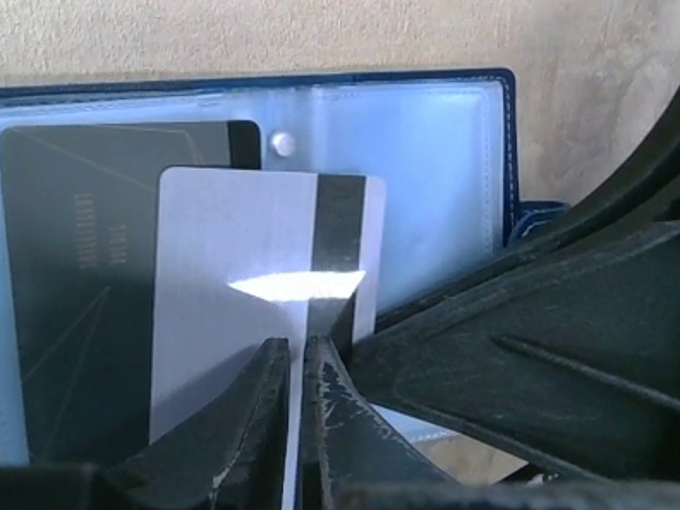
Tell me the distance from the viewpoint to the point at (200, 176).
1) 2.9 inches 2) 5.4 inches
2
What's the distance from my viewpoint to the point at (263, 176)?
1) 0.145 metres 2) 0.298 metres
1
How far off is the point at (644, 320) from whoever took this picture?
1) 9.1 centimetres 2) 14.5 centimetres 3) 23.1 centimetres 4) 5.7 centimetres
2
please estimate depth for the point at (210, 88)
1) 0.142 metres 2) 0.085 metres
1
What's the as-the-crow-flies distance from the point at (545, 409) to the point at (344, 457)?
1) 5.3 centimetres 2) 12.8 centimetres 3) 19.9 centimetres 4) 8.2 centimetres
4
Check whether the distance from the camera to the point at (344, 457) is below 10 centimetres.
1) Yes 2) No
1
